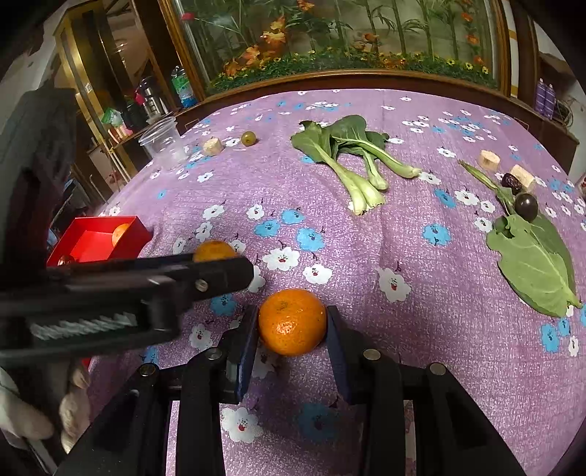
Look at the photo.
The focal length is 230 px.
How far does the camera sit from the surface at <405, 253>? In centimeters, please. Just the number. 13.9
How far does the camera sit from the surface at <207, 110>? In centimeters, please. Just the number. 115.9
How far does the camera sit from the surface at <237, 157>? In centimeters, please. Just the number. 29.2
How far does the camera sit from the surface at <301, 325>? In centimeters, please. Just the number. 9.8
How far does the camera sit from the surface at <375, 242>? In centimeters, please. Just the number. 14.4
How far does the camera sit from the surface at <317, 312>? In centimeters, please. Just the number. 10.3
